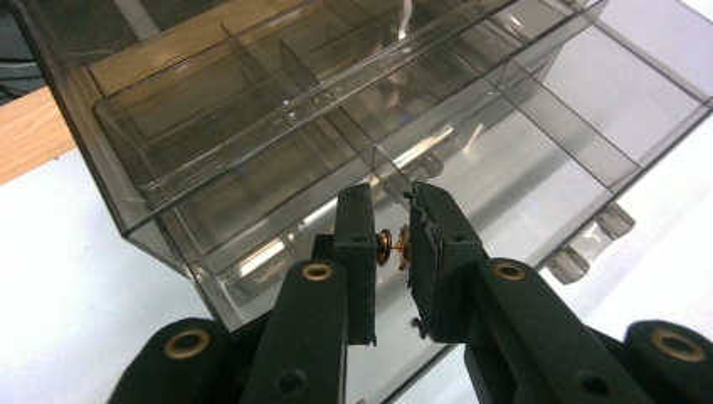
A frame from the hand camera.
Query: the depth at pixel (x=306, y=142)?
Result: 230 millimeters.
Query: Find which of pixel (x=95, y=239) and pixel (x=587, y=58) lies farther from the camera.
Result: Pixel (x=587, y=58).
Query: Can you tell how far pixel (x=137, y=283) is from the camera?
Result: 198 millimeters.
